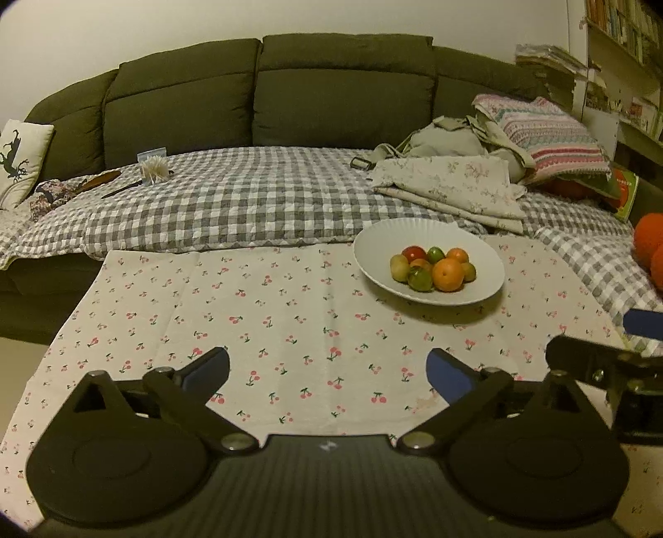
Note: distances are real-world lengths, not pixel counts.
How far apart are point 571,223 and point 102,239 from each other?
0.95 m

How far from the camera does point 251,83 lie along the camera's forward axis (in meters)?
0.83

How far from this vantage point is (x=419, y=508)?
1.65 inches

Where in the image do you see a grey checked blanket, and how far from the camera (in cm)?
(249, 199), 48.8 cm

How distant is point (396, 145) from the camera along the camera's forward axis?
855 mm

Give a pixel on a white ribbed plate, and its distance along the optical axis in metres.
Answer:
(385, 244), 0.443 metres

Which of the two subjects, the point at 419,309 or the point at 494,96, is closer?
the point at 419,309

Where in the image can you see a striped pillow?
[547,133]

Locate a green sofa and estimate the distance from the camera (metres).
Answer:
(340,95), 0.818 metres

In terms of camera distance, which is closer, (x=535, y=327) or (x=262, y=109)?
(x=535, y=327)

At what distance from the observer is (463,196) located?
1.796 feet

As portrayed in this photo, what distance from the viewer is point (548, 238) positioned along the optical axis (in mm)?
452

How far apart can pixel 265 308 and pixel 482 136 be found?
0.69 meters

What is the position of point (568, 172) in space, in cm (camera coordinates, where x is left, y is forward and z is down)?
(-55.4, 51.6, -24.3)

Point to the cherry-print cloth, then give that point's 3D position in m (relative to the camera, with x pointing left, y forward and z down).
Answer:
[269,315], at (0.067, 0.356, 0.043)

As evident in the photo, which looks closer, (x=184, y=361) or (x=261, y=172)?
(x=184, y=361)

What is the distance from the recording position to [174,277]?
0.41 m

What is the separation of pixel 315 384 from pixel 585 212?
2.421ft

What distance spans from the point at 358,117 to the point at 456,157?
1.183 feet

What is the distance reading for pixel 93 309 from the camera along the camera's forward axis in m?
0.35

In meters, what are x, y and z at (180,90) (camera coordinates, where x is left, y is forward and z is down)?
(0.484, 0.792, -0.616)

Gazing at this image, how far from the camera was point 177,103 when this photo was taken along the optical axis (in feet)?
2.62
